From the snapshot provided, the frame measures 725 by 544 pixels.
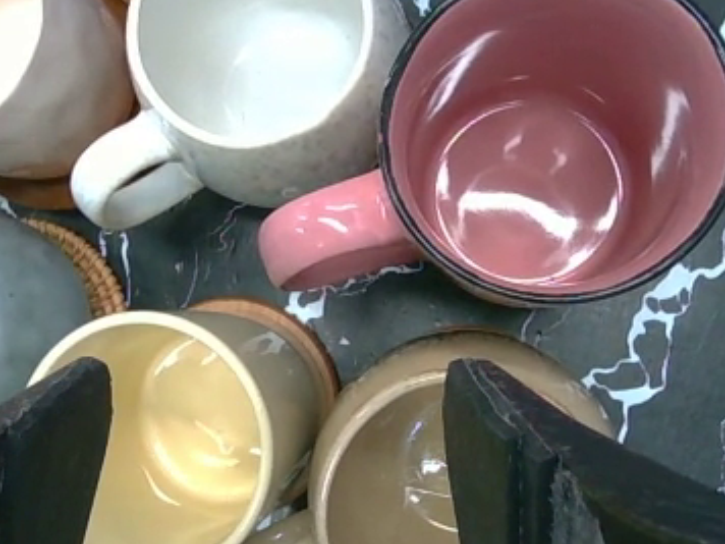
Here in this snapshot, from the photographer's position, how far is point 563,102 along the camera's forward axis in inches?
11.64

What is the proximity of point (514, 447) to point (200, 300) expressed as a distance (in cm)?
25.0

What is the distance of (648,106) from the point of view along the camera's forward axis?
0.24 meters

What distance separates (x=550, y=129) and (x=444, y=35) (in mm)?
111

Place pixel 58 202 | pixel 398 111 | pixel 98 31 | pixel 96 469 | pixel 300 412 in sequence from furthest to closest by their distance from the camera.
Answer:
pixel 58 202 → pixel 98 31 → pixel 300 412 → pixel 398 111 → pixel 96 469

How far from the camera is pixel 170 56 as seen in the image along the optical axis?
0.875ft

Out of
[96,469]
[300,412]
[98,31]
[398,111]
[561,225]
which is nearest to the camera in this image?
[96,469]

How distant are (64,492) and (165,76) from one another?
0.573 feet

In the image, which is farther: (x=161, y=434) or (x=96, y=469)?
(x=161, y=434)

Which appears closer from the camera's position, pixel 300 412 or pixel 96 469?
pixel 96 469

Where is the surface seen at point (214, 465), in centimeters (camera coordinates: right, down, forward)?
(-6.0, 7.8, 31.9)

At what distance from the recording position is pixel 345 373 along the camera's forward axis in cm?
32.8

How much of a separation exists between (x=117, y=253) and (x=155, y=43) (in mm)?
115

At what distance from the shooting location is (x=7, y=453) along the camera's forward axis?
94 mm

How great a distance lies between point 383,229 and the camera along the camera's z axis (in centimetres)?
21.1

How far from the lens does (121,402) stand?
11.77 inches

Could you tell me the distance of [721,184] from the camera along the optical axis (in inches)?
7.58

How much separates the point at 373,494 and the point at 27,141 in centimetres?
17.4

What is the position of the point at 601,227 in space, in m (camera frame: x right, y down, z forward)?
(0.090, -0.017, 0.307)

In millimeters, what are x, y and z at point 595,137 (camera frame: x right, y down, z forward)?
(86, -50, 303)

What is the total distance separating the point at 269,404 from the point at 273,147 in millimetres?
76

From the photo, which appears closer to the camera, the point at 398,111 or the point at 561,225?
the point at 398,111

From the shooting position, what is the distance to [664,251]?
0.20 meters
